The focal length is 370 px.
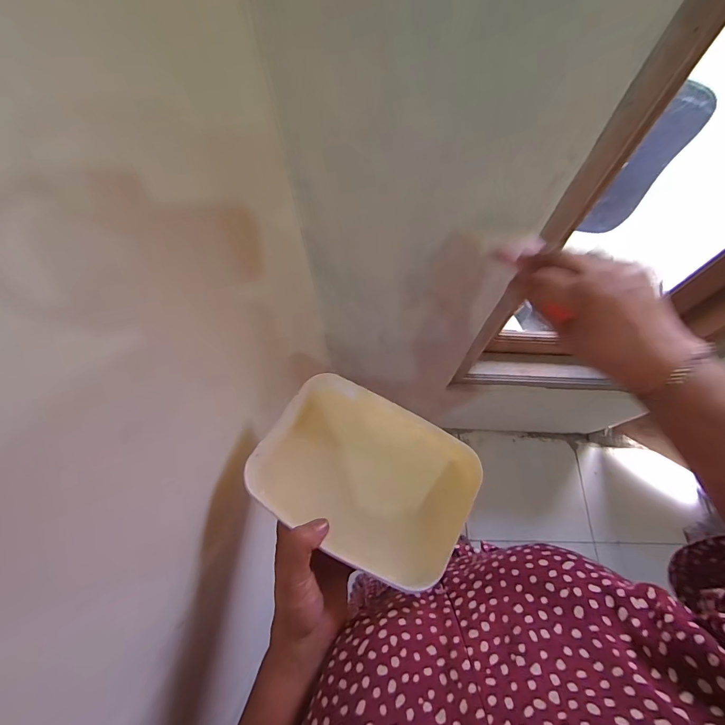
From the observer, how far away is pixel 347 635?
0.302m

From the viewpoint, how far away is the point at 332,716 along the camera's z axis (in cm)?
25.0

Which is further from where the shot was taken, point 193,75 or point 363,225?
point 363,225

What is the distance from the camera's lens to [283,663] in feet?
0.952

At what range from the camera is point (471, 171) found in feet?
1.172

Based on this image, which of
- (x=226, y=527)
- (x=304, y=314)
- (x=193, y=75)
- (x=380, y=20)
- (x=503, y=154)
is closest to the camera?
(x=193, y=75)

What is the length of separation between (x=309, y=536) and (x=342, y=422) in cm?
12.3

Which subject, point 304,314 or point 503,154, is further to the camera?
point 304,314

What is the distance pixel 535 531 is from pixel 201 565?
111.9 centimetres

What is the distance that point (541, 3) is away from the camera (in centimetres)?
24.1

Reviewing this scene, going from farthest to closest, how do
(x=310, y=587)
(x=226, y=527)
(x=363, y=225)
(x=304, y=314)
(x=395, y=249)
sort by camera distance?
(x=304, y=314), (x=395, y=249), (x=363, y=225), (x=226, y=527), (x=310, y=587)

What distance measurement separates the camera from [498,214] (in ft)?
1.313

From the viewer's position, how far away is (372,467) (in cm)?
38.7

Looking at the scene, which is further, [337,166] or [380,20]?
[337,166]

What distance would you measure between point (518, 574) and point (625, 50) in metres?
0.391

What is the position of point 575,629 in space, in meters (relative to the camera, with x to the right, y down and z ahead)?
(0.143, 0.180, 0.252)

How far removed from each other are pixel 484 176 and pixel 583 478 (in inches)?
45.86

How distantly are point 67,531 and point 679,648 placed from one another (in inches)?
13.07

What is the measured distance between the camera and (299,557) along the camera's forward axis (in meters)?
0.300

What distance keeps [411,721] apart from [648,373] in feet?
0.952

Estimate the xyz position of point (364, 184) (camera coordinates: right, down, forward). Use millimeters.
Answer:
(2, -176, 371)

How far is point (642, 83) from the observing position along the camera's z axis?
289mm

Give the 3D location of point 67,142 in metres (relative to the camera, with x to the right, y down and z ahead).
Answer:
(-0.135, -0.101, 0.171)
